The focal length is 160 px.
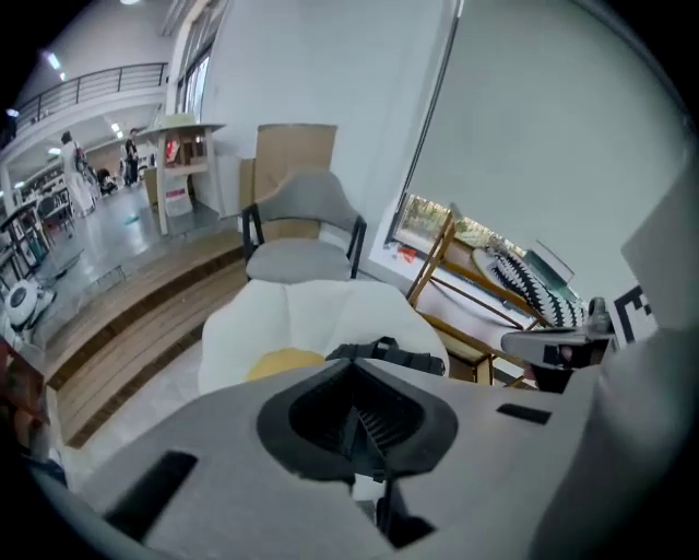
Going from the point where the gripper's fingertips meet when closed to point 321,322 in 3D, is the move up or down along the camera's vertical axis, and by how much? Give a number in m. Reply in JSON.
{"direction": "down", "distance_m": 0.110}

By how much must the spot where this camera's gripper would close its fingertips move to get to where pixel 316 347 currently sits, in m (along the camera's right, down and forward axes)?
(-0.145, 0.221, 0.516)

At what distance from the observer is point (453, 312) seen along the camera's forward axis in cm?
65.2

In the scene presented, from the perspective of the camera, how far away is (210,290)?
84.3cm

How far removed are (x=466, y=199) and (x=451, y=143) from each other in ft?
0.955

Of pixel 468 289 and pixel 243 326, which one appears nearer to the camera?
pixel 243 326

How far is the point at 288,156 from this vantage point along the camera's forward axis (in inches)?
31.42

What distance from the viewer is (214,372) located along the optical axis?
443 millimetres

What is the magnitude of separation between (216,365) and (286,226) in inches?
33.98

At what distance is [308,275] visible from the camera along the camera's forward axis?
61.8 centimetres

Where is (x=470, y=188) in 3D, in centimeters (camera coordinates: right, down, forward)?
(60.0, -45.3, 65.6)

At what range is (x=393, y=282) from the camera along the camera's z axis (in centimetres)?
88.7

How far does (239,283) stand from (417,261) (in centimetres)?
113.9

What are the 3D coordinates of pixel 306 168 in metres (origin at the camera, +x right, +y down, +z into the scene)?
(-0.228, -0.570, 0.745)

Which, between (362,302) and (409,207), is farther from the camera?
(409,207)

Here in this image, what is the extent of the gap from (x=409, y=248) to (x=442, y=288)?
376 millimetres

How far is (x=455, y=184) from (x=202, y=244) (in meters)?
1.689

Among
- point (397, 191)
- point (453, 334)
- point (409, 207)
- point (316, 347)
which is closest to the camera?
point (453, 334)

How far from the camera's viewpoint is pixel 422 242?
3.482ft

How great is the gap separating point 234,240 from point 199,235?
0.297 meters

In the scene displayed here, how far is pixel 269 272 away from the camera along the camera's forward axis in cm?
58.4

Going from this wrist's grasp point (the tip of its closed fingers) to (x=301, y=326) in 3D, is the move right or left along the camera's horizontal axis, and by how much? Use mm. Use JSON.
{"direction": "left", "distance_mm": 194}

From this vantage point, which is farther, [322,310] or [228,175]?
[228,175]

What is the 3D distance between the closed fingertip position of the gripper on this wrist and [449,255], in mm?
505

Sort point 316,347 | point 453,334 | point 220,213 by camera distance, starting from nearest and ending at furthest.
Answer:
1. point 453,334
2. point 316,347
3. point 220,213

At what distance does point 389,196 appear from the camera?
71.5 centimetres

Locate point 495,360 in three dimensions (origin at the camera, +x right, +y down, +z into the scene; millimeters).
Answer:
(881, 496, 748)
